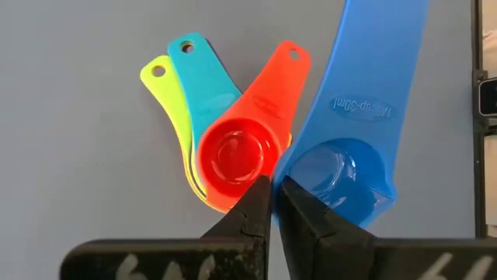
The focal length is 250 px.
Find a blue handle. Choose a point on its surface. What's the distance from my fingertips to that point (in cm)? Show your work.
Where the fingertips would meet: pixel (273, 186), depth ≈ 11.0 cm
Blue handle: pixel (211, 90), depth ≈ 17.3 cm
Ahead = object depth − fingertip depth = 17.3 − 11.0 = 6.3 cm
Right of the fingertips ≈ -3.7 cm
Down from the fingertips ≈ -5.5 cm
Distance = √(ahead² + right² + down²) = √(6.3² + (-3.7)² + (-5.5)²) = 9.1 cm
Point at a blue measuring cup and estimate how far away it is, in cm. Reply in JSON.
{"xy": [338, 159], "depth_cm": 11.2}
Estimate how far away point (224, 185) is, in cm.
17.1
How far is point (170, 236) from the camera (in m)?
0.228
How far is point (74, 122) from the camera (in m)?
0.211
